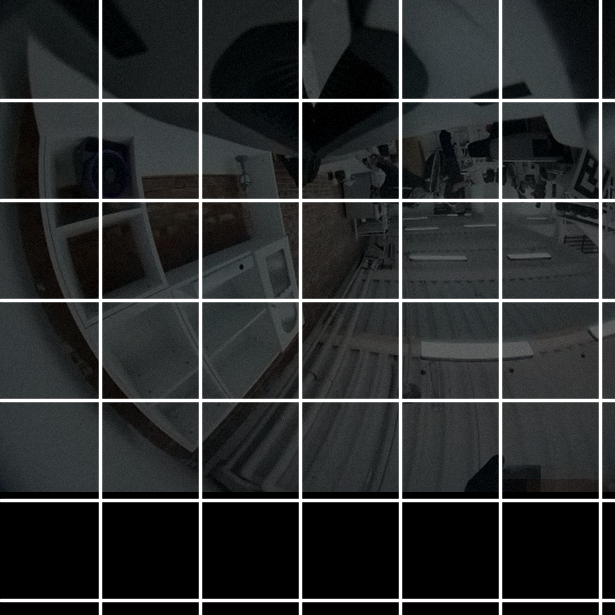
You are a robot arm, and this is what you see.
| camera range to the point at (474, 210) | 3.90 m |
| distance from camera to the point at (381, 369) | 1.73 m |
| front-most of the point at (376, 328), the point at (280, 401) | The point at (280, 401) |
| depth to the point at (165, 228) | 0.76 m |
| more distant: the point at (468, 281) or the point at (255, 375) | The point at (468, 281) |
